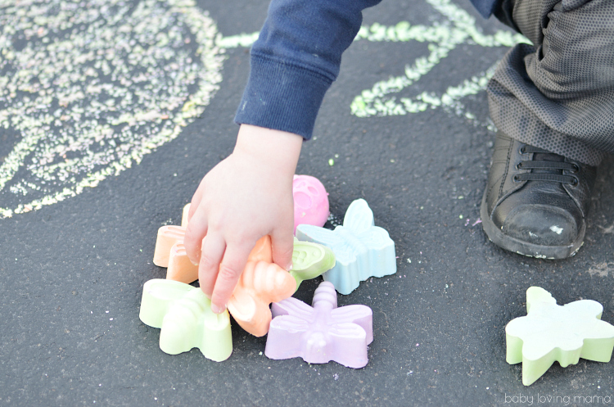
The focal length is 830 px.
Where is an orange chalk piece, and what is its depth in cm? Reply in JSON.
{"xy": [259, 295], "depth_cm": 53.5}
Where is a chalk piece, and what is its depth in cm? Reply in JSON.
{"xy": [320, 330], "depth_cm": 54.0}
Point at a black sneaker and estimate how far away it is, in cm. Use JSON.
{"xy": [535, 200], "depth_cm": 60.8}
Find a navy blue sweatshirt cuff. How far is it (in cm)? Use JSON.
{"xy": [282, 96], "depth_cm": 51.6}
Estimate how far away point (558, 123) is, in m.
0.613
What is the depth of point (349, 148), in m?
0.702
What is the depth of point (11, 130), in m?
0.717
